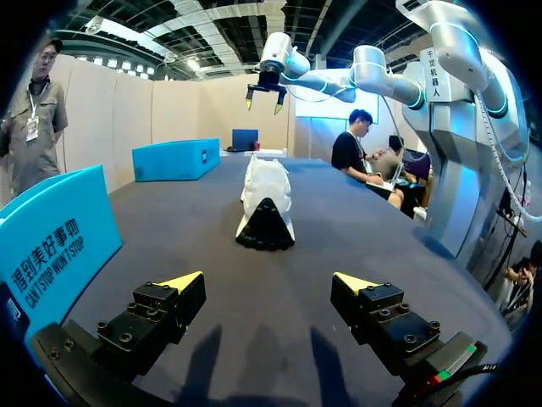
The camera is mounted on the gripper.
Q1. the depth at point (286, 58)?
[A] 505 mm
[B] 241 mm
A1. [A] 505 mm

Q2. Estimate the real-world distance between point (224, 253) and point (327, 149).
[A] 4455 mm
[B] 2231 mm
[C] 1118 mm
A2. [B] 2231 mm

Q3. Compare the depth of point (362, 269) and point (116, 216). Which is farther?
[A] point (116, 216)
[B] point (362, 269)
A3. [A] point (116, 216)

Q4. How far back from the lens is point (401, 279)?
[A] 269 mm
[B] 188 mm
[C] 386 mm
[D] 132 mm
A4. [B] 188 mm

Q5. In this photo, does point (309, 292) lie less than 100 mm from the point the shot was taken from?
[A] No
[B] Yes
A5. [A] No

Q6. Compute the depth of point (224, 253) in camera coordinates.
[A] 160 mm
[B] 245 mm
A6. [B] 245 mm

Q7. Distance of point (327, 149) from the lens?
[A] 1054 mm
[B] 2154 mm
A7. [B] 2154 mm

